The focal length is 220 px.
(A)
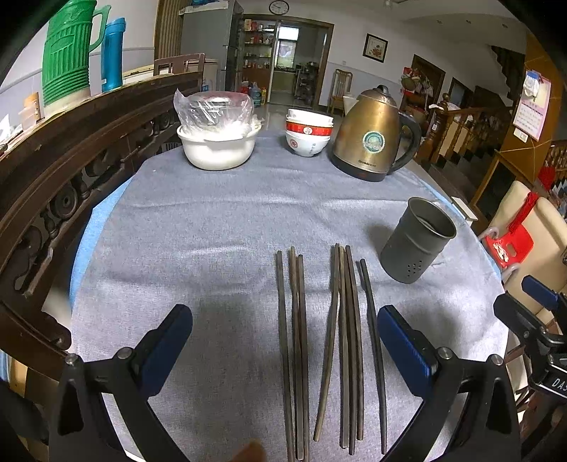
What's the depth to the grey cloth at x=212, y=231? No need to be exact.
30 cm
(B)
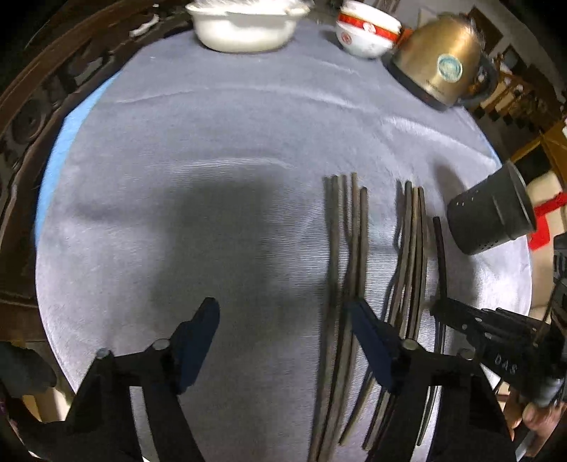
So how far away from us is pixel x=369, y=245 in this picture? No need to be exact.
16 cm
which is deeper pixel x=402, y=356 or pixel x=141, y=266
pixel x=141, y=266
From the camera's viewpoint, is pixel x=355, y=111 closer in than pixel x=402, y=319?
no
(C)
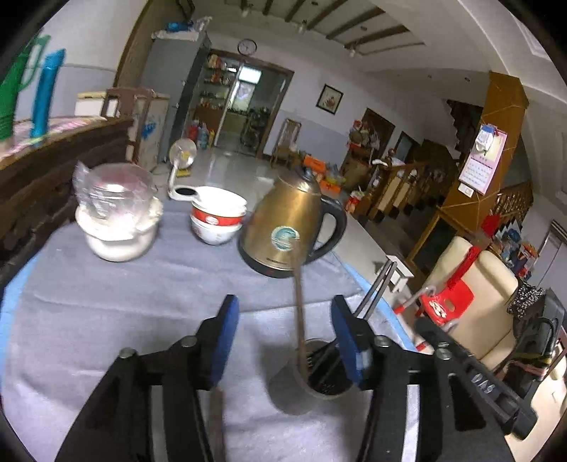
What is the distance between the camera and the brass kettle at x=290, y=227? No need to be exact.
42 cm
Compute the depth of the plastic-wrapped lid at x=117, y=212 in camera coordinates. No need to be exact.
28 cm
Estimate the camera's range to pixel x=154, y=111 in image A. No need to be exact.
43 cm
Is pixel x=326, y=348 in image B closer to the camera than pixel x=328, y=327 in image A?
yes
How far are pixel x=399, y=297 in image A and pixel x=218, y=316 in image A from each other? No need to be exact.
23 cm
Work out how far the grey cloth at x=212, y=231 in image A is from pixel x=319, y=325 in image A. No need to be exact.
19 cm
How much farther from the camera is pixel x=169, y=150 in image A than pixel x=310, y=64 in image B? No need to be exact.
23 cm
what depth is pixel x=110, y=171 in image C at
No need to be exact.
28 cm
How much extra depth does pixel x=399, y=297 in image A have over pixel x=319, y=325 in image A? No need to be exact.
3 cm
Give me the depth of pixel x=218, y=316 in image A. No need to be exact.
21 cm
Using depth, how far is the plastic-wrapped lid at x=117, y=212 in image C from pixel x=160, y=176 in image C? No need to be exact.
218 cm
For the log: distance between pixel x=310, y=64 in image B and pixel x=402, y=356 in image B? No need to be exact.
34 cm
